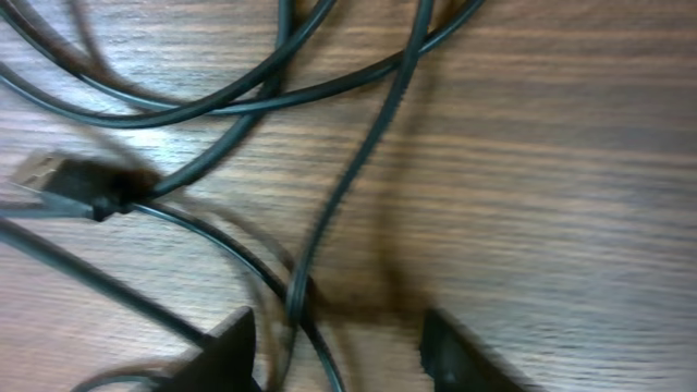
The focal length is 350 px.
depth of the spot at (366, 84)
Report lengths in mm.
Answer: 88mm
Guess how far the spot at (395, 44) is from the lens. Report lengths in mm.
Answer: 86mm
Tell me if the spot at (466, 201) is nearer to the camera than 50mm.
Answer: no
